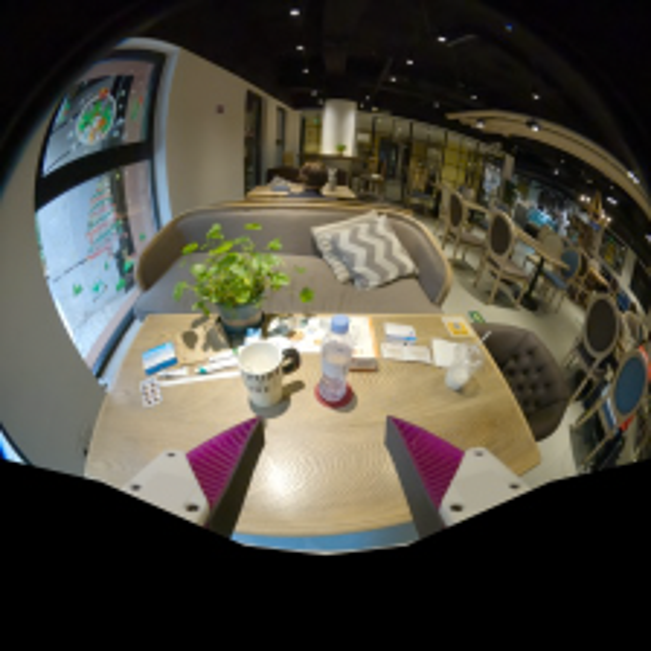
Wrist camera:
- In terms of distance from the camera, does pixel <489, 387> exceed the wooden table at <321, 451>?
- Yes.
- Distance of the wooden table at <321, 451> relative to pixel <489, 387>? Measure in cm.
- 50.8 cm.
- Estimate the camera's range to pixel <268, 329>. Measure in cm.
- 73.5 cm.
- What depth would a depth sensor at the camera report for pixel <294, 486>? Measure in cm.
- 40.2 cm.
